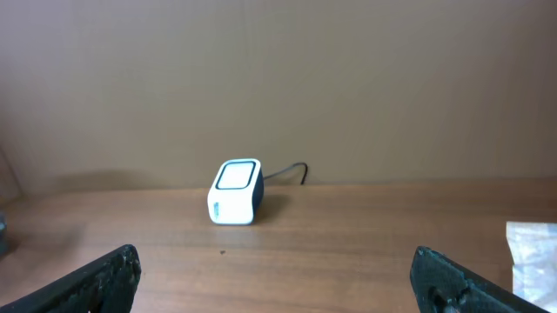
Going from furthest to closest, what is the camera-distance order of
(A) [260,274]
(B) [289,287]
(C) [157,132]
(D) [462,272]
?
(C) [157,132] > (A) [260,274] > (B) [289,287] > (D) [462,272]

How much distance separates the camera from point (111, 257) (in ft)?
0.264

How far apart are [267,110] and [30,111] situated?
68.7 cm

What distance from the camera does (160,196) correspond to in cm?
71.3

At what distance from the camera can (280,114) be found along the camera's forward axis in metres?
0.616

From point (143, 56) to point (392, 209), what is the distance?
2.043ft

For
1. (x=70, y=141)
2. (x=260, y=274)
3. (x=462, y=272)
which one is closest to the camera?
(x=462, y=272)

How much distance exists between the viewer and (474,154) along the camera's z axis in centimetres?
55.3

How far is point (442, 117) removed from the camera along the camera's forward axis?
0.543 m

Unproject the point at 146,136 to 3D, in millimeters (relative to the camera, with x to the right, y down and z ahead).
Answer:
(-329, -50, 717)

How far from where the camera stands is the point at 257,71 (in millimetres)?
595

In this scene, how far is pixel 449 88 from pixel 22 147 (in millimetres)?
1131

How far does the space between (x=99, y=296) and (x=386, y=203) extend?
1.712 ft

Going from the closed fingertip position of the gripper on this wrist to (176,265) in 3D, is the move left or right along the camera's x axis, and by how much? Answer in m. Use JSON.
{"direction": "left", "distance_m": 0.158}

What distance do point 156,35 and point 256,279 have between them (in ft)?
1.794

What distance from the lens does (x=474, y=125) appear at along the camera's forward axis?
53.5cm

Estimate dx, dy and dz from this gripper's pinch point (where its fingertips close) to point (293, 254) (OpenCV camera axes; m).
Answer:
(0.028, 0.116, 0.337)

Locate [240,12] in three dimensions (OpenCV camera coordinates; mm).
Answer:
(-70, -286, 560)

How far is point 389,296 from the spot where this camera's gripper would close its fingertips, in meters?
0.304

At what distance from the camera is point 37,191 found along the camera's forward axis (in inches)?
34.78

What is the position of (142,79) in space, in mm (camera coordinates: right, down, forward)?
(-316, -180, 664)

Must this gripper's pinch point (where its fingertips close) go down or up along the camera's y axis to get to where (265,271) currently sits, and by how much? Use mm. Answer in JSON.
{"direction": "down", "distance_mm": 131}

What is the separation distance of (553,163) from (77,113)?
1.077m

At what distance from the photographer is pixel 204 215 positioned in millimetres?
590

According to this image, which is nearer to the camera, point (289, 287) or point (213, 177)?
point (289, 287)

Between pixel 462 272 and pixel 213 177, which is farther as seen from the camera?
pixel 213 177

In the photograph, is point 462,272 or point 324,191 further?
point 324,191
